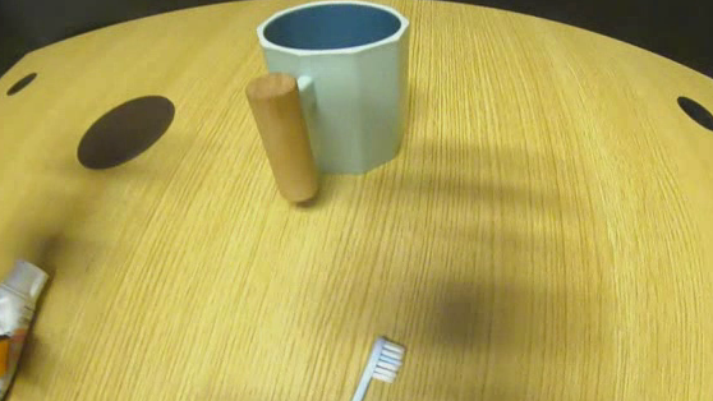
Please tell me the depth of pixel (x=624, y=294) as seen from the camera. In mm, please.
205 millimetres from the camera.
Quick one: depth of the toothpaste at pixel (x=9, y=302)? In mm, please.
That's 185 millimetres.
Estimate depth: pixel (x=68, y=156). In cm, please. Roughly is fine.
Approximately 31 centimetres.
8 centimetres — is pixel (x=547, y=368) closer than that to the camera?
No
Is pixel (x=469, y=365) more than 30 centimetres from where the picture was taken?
No
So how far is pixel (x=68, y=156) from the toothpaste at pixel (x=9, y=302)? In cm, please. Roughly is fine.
Somewhere around 18 centimetres.
